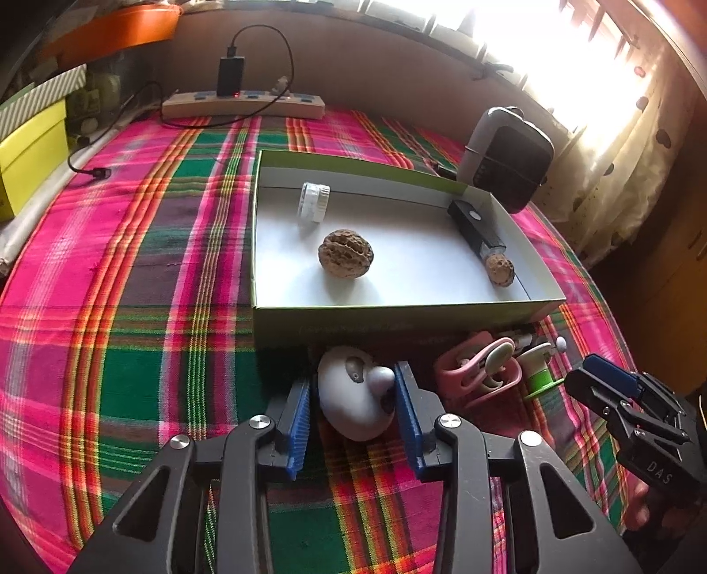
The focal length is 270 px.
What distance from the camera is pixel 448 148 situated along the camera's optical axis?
456mm

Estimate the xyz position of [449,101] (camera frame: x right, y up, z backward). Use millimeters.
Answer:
(211, 439, -456)

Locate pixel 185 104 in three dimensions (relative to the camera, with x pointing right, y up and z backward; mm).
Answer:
(-240, 279, -257)

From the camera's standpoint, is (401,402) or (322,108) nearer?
(401,402)

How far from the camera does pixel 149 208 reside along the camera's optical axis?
15.7 centimetres

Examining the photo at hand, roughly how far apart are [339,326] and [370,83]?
0.537m

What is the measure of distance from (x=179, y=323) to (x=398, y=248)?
15.5cm

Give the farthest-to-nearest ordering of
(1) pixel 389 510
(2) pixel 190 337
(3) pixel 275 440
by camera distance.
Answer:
1. (2) pixel 190 337
2. (1) pixel 389 510
3. (3) pixel 275 440

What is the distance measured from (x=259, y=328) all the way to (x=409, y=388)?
6.4cm

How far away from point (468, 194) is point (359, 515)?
28.5 centimetres

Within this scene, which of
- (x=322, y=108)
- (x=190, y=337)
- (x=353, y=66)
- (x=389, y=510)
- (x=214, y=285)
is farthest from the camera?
(x=353, y=66)

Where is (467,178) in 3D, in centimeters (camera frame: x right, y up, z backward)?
(14.2, 15.2, -29.5)

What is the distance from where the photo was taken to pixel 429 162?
13.76 inches

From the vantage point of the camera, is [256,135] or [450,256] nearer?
[450,256]

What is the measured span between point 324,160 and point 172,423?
20.3cm

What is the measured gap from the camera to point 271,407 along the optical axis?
8.7 cm

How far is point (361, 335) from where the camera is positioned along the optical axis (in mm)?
132

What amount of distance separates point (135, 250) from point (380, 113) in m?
0.533

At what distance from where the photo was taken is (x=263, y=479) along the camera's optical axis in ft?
0.204

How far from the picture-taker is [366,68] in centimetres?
39.0

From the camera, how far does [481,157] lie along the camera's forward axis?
0.879 ft

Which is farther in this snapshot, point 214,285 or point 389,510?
point 214,285

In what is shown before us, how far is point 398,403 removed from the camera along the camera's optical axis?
0.328 feet
